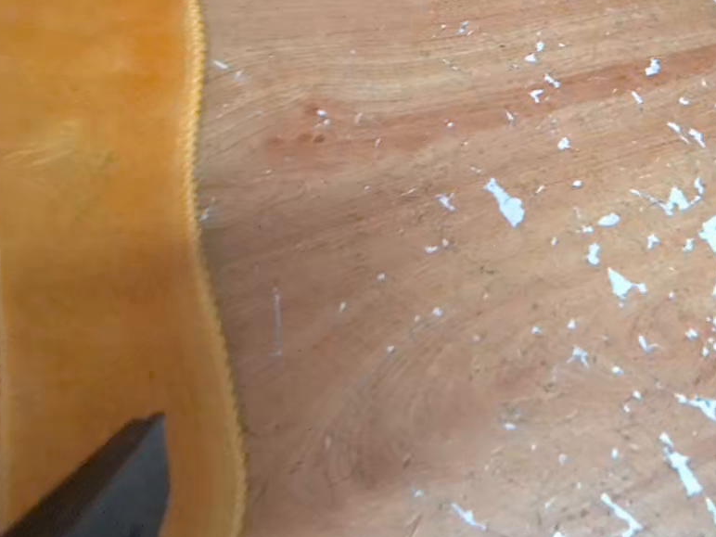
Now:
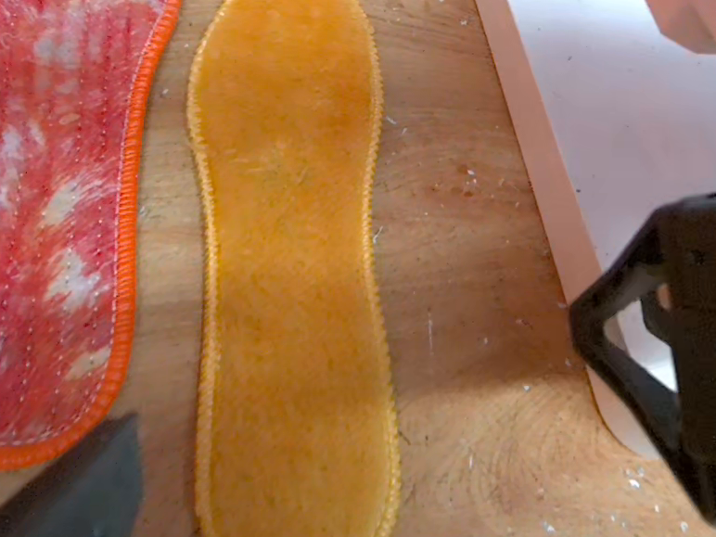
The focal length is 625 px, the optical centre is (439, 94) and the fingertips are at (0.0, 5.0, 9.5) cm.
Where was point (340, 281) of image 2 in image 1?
[159, 277]
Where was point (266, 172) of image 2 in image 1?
[57, 160]
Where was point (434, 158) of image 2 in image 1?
[277, 102]
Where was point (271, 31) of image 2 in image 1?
out of view
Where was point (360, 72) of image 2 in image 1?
[170, 15]
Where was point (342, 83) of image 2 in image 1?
[148, 32]
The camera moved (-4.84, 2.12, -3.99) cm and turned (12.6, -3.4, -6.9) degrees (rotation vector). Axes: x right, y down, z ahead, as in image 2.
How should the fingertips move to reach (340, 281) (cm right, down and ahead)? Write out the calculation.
Same point in image 1: (159, 277)
Lens distortion: small
Corrected for the turn = (159, 277) rotated by (-12.6, 3.4, 6.9) degrees = (151, 395)
Parallax in x = 151 - 340 = -189 px
Pixels from centre = 151 - 439 = -288 px
Depth = (focal length * move right - pixels from centre * move ahead) / parallax = (625 * (-4.84) - (-288) * (-3.99)) / (-189) = (-3025 - 1149.12) / (-189) = -4174.12 / (-189) = 22.1 cm
Right of the camera ≈ -3.5 cm
Down from the camera ≈ 6.2 cm
From the fingertips = (right, down, depth) - fingertips = (-3.5, 6.2, 22.1) - (0.0, 5.0, 9.5) = (-3.5, 1.2, 12.6) cm
Between the fingers? no
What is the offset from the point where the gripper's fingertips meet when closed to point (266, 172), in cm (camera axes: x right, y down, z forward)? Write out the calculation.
Same point in image 1: (57, 160)
Lens distortion: small
Corrected for the turn = (57, 160) rotated by (-12.6, 3.4, 6.9) degrees = (79, 254)
Parallax in x = 79 - 266 = -187 px
Pixels from centre = 79 - 439 = -360 px
Depth = (focal length * move right - pixels from centre * move ahead) / parallax = (625 * (-4.84) - (-360) * (-3.99)) / (-187) = (-3025 - 1436.4) / (-187) = -4461.4 / (-187) = 23.9 cm
Right of the camera ≈ -6.6 cm
Down from the camera ≈ 2.8 cm
From the fingertips = (right, down, depth) - fingertips = (-6.6, 2.8, 23.9) - (0.0, 5.0, 9.5) = (-6.6, -2.2, 14.4) cm
Between the fingers? no
